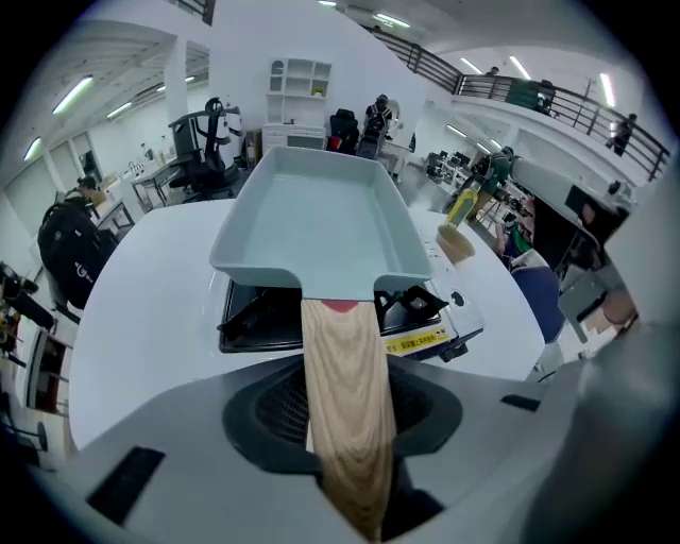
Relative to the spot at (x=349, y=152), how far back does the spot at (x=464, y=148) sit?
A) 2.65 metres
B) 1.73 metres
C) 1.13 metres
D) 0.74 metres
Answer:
C)
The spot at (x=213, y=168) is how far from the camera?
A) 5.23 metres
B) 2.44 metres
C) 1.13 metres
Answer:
C)
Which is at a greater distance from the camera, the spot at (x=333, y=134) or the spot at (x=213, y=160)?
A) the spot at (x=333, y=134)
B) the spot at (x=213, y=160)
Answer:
A)
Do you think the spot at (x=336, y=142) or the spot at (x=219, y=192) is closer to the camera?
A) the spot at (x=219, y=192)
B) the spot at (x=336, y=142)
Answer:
A)
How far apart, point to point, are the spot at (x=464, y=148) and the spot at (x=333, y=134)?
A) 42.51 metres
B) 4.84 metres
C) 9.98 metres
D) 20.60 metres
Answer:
B)
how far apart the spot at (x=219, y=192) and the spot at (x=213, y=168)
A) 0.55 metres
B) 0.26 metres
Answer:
A)
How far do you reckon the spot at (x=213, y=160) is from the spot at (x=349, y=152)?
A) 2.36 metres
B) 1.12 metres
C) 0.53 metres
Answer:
A)
